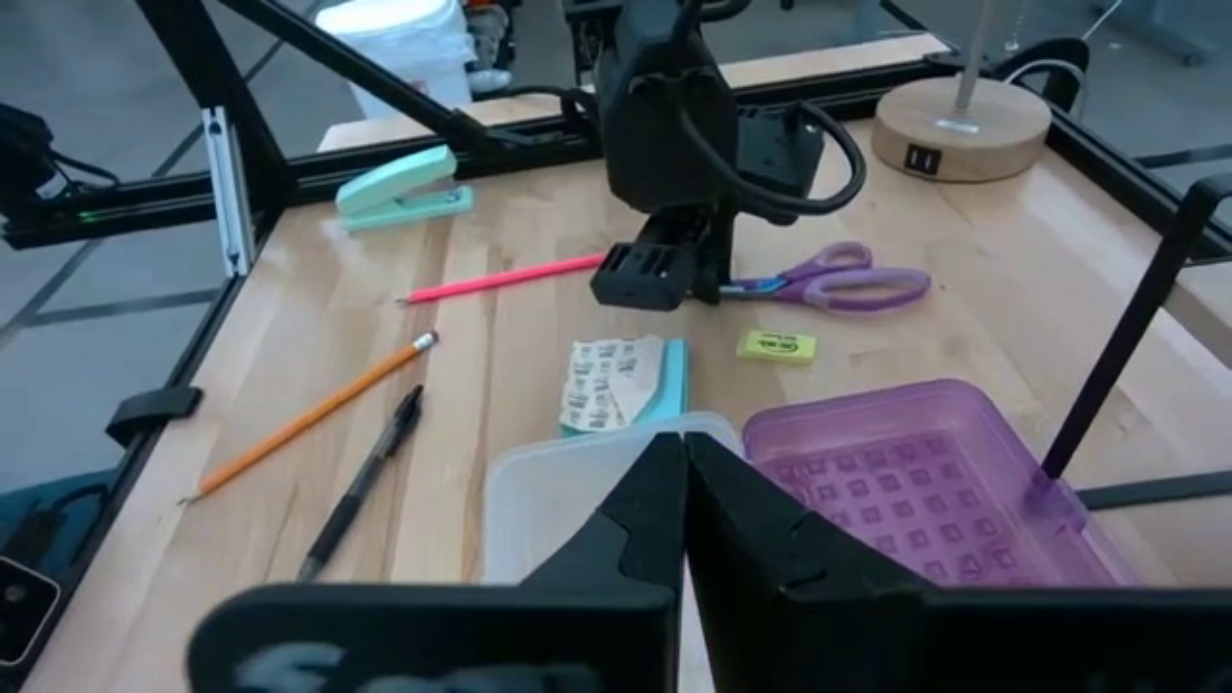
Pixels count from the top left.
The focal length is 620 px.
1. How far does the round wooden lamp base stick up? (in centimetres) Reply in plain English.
The round wooden lamp base stands 3.4 cm high.
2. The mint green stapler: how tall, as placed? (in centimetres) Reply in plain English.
In this pose, the height of the mint green stapler is 4.7 cm.
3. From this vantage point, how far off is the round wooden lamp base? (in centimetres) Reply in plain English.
The round wooden lamp base appears at a camera distance of 52.0 cm.
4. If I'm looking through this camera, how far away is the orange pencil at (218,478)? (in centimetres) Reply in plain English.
Looking through the camera, the orange pencil at (218,478) is about 38.1 cm away.
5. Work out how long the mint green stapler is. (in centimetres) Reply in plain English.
The object referred to as the mint green stapler is roughly 9.9 cm long.
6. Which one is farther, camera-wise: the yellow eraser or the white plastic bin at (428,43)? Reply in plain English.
Depth comparison of the yellow eraser and the white plastic bin at (428,43): the farther is the white plastic bin.
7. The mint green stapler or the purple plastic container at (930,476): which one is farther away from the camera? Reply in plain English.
From the camera's viewpoint, the farther of the mint green stapler and the purple plastic container at (930,476) is the mint green stapler.
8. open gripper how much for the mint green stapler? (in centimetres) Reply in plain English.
Edge to edge, the mint green stapler spans 5.6 cm.
